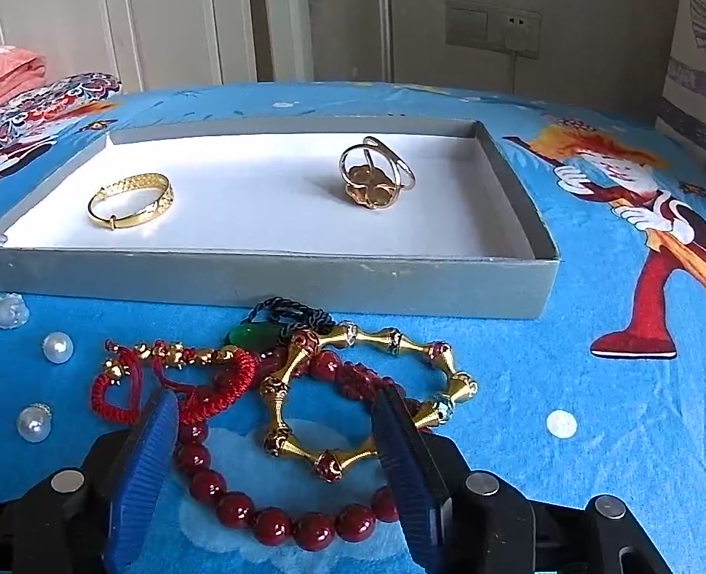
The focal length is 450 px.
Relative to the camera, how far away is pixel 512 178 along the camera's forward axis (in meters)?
0.235

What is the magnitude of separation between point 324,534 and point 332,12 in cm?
88.3

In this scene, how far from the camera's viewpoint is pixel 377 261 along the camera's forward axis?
0.171 metres

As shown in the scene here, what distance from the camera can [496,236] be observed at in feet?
0.775

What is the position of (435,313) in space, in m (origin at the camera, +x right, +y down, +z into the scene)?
(0.035, 0.011, 0.189)

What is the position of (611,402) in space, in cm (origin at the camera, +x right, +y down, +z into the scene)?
(10.6, 4.5, 15.5)

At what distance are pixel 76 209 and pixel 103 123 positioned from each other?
228 mm

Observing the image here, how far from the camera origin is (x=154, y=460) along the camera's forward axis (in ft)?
0.296

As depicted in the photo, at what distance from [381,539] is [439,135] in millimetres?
268

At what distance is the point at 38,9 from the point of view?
0.860 m

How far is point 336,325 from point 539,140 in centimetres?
30.6

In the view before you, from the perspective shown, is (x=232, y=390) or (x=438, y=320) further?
(x=438, y=320)

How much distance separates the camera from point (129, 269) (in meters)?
0.181

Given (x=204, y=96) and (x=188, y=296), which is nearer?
(x=188, y=296)

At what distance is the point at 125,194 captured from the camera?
0.909 ft

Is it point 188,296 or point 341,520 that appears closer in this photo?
point 341,520

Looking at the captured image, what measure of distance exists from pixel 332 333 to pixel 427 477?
93 mm

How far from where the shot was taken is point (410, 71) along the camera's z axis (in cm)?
79.0

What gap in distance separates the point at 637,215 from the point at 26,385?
1.235 ft

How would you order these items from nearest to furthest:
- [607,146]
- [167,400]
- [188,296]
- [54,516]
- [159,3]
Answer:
[54,516], [167,400], [188,296], [607,146], [159,3]

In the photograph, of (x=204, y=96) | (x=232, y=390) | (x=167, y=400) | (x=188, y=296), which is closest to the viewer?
(x=167, y=400)

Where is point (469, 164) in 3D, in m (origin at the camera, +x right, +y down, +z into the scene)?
(0.084, -0.084, 0.301)

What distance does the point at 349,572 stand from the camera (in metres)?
0.110
